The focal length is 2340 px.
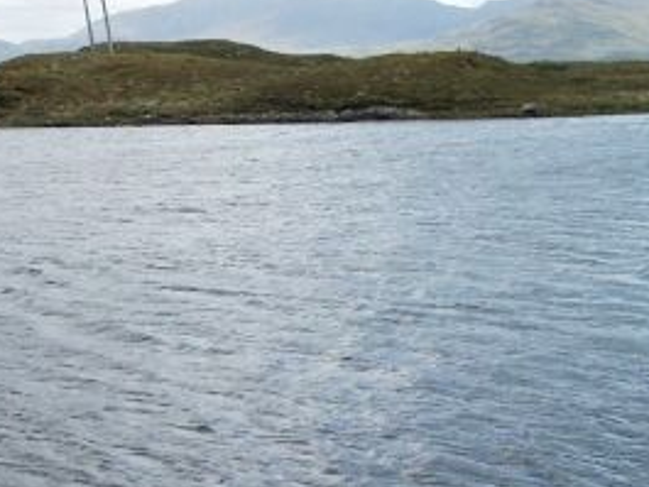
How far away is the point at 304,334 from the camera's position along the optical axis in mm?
35542

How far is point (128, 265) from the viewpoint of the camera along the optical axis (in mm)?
47151

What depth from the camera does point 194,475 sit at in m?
23.3

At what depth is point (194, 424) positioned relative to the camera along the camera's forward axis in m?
26.6

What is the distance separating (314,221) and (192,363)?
95.3ft

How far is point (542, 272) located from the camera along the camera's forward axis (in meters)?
46.3

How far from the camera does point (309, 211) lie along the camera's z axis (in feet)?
214

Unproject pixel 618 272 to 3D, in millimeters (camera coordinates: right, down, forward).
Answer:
(4695, 530, 46252)

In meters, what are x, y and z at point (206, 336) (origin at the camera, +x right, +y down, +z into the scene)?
(-1.77, 1.33, 35.06)

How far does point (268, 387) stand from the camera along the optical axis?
29.7 metres

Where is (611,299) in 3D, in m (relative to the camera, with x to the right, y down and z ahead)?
(4.08, 0.90, 41.20)

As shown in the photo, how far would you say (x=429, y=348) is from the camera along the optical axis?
3413 cm

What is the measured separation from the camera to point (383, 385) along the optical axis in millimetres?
30166
